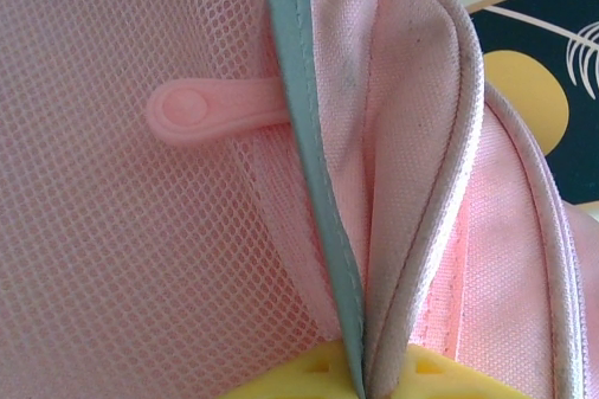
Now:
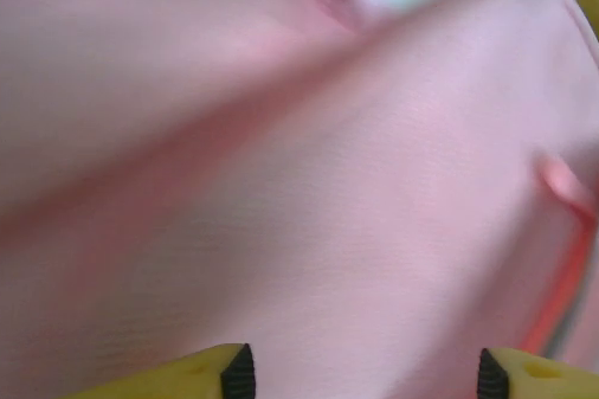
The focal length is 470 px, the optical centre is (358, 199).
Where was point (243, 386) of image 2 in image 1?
on the gripper
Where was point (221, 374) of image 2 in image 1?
on the gripper
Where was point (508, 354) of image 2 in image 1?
on the gripper
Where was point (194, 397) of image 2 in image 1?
on the gripper
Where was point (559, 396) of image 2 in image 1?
on the gripper
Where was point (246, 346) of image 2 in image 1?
on the gripper
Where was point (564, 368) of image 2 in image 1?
on the gripper
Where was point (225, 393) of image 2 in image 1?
on the gripper
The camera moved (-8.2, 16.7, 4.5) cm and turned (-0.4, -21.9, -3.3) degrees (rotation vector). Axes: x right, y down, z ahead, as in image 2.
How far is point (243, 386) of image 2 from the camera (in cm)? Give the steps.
Match in image 1: it moves with the camera, so can't triangulate
Depth by eye ~ 8.6 cm
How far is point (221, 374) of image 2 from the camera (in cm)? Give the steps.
Match in image 1: it moves with the camera, so can't triangulate
Depth by eye ~ 7.6 cm
